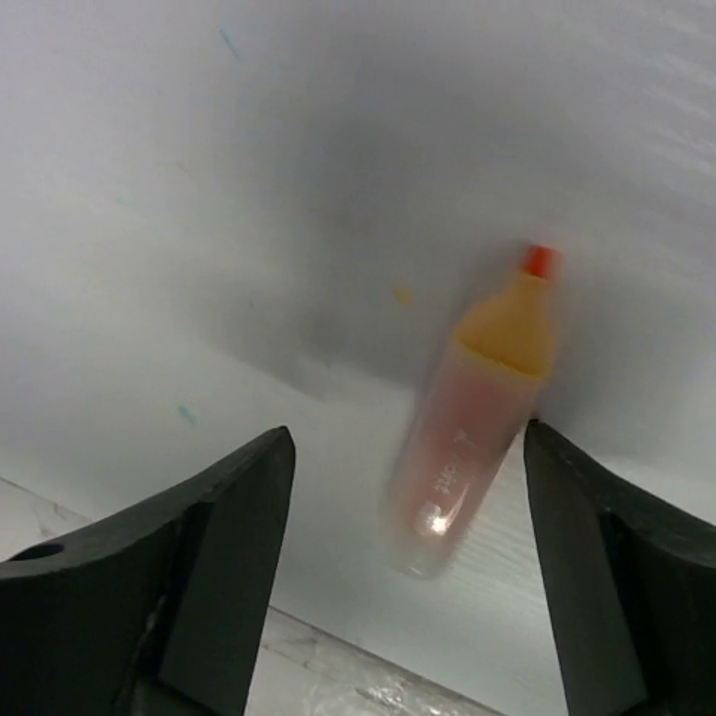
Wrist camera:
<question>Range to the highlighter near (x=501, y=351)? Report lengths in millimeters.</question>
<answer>Around 131 millimeters.</answer>
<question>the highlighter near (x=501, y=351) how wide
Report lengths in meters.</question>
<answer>0.024 meters wide.</answer>
